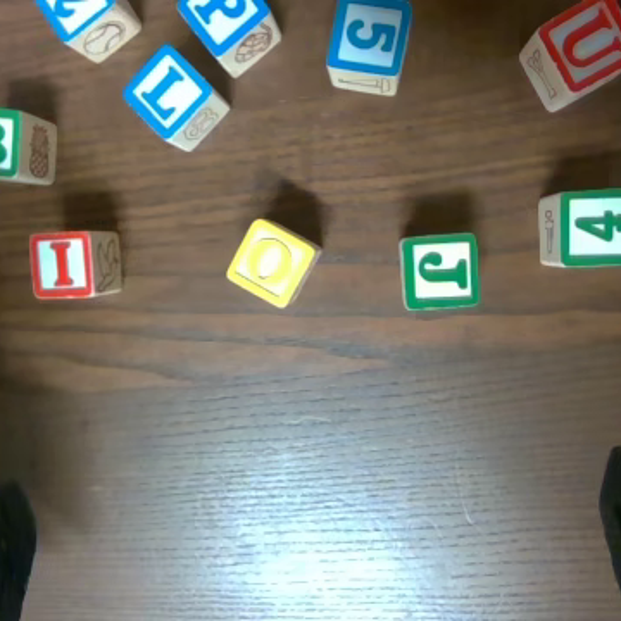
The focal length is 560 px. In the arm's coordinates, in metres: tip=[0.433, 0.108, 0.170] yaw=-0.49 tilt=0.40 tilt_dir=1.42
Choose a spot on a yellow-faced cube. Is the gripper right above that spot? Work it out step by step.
Yellow-faced cube: pixel (276, 256)
Going straight down, the gripper lands at: (352, 361)
Gap right in the image ~ -0.031 m
Gap up in the image ~ 0.049 m
Image right, in the arm's axes = (cos(yaw), sin(yaw)) = (cos(-0.49), sin(-0.49)) = (0.882, -0.471)
Image up, in the arm's axes = (-sin(yaw), cos(yaw)) = (0.471, 0.882)
Move = gap right * image right + gap up * image up = -0.031 * (0.882, -0.471) + 0.049 * (0.471, 0.882) = (-0.004, 0.058) m
Target = tip + move = (0.433, 0.108) + (-0.004, 0.058) = (0.429, 0.166) m
Length of the move = sqrt((-0.004)**2 + 0.058**2) = 0.058 m
Lined up (within 0.02 m)? 0.058 >= 0.02, so no
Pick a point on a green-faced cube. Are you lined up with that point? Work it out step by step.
Green-faced cube: pixel (590, 226)
Going straight down, the gripper lands at: (352, 361)
Gap right in the image ~ 0.094 m
Gap up in the image ~ 0.062 m
Image right, in the arm's axes = (cos(yaw), sin(yaw)) = (cos(-0.49), sin(-0.49)) = (0.882, -0.471)
Image up, in the arm's axes = (-sin(yaw), cos(yaw)) = (0.471, 0.882)
Move = gap right * image right + gap up * image up = 0.094 * (0.882, -0.471) + 0.062 * (0.471, 0.882) = (0.112, 0.010) m
Target = tip + move = (0.433, 0.108) + (0.112, 0.010) = (0.545, 0.118) m
Length of the move = sqrt(0.112**2 + 0.010**2) = 0.112 m
Lined up (within 0.02 m)? 0.112 >= 0.02, so no
